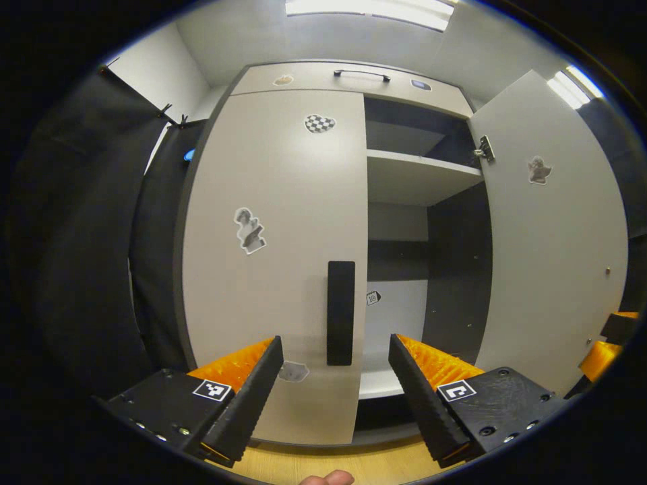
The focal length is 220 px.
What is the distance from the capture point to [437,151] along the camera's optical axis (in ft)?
1.53

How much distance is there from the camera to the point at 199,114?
2.739ft

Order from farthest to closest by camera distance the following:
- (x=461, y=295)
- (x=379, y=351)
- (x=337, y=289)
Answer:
(x=379, y=351), (x=461, y=295), (x=337, y=289)

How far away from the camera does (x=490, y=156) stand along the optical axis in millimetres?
264

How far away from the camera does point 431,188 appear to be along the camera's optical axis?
0.42m

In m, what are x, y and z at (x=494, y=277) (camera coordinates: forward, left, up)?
(0.276, -0.287, -0.068)

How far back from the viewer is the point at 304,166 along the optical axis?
270mm

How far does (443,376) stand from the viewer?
0.244 ft

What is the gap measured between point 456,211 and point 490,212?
131 millimetres

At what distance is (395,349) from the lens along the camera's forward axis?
0.13m

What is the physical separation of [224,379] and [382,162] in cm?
35.6

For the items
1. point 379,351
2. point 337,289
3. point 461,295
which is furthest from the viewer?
point 379,351

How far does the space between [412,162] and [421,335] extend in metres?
0.57

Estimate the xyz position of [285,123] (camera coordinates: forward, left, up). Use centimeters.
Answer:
(27.8, 6.2, 20.4)

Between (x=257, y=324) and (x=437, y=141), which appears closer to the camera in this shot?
(x=257, y=324)

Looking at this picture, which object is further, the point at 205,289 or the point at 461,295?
the point at 461,295

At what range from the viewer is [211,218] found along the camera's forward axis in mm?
256

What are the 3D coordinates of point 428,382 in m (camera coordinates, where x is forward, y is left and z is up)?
(0.072, -0.047, -0.076)

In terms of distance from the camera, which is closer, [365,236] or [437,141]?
[365,236]

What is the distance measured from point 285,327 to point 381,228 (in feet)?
1.40

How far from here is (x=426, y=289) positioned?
0.57 m

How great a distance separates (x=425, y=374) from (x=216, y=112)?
454 mm

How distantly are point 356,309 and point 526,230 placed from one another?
0.911 feet
